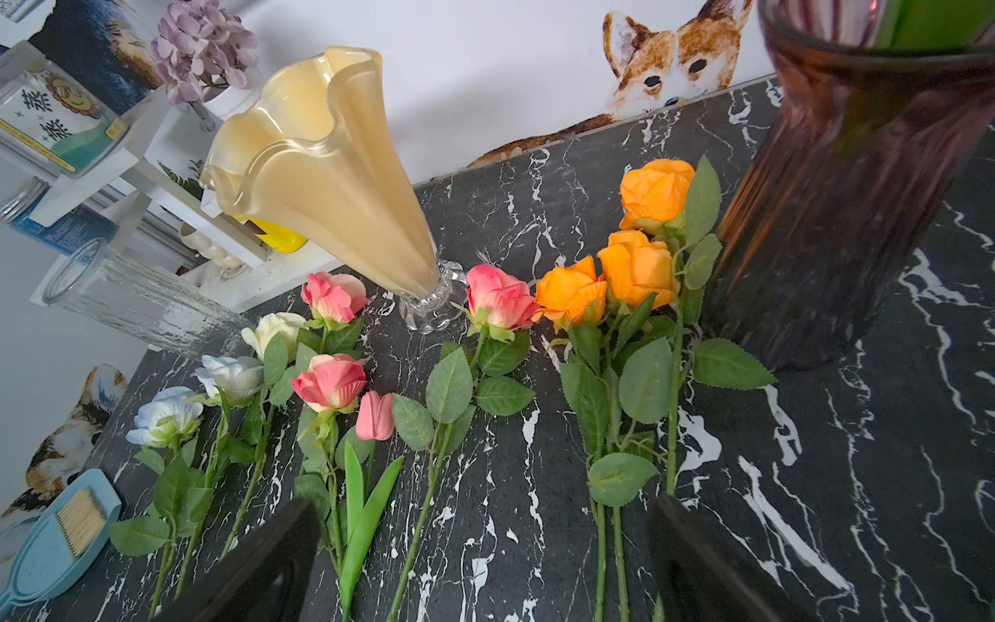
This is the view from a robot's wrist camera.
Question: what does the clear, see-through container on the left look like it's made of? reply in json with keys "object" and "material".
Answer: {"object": "clear container", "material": "glass"}

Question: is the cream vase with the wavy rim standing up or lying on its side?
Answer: it's standing upright.

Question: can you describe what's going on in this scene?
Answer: several single-stem flowers in different colours are laid out on a dark surface with white marble-like veins, with some vases standing behind and beside them. there's a small white shelf with a few items on the left, a blue dustpan-like thing with a brush near the corner, and animal pictures on the white wall.

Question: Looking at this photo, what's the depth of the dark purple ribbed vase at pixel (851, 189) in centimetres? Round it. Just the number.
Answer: 14

